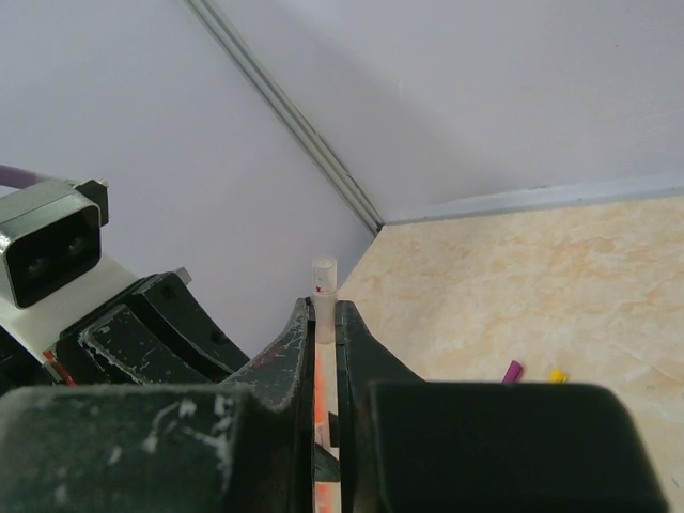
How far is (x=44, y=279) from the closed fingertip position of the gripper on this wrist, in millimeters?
126

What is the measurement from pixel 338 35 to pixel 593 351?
575 mm

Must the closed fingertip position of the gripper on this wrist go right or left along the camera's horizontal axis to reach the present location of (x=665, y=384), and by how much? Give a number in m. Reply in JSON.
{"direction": "right", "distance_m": 0.292}

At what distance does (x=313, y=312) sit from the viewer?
0.14m

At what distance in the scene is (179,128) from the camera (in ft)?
2.40

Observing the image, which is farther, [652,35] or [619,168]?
[619,168]

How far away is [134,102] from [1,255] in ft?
2.08

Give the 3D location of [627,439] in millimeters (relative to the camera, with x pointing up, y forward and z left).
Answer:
(-14, 32, -22)

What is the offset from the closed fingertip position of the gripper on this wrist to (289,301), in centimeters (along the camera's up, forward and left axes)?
(-6.5, 70.5, 10.4)

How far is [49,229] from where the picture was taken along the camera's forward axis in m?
0.16

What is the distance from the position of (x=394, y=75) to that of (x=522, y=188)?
0.909 ft

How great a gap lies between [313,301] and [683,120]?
555 mm

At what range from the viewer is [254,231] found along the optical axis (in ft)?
2.67

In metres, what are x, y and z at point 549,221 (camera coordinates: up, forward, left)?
(0.056, 0.607, -0.303)

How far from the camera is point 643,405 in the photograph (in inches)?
14.44

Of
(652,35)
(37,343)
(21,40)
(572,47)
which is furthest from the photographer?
(21,40)

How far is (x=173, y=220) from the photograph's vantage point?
28.47 inches

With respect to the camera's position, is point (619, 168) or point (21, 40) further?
point (21, 40)

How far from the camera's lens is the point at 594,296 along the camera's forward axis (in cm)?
47.4

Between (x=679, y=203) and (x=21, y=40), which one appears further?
(x=21, y=40)

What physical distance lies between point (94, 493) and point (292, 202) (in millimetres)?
848

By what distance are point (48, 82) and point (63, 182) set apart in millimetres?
591

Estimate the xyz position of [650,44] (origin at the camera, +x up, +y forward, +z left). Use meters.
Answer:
(0.230, 0.443, -0.330)

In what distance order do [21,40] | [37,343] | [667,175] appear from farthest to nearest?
1. [21,40]
2. [667,175]
3. [37,343]

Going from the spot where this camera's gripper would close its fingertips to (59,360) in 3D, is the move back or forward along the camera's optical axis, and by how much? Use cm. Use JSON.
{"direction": "forward", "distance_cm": 2.0}

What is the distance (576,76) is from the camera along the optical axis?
508 millimetres

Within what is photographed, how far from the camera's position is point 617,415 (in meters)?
0.03
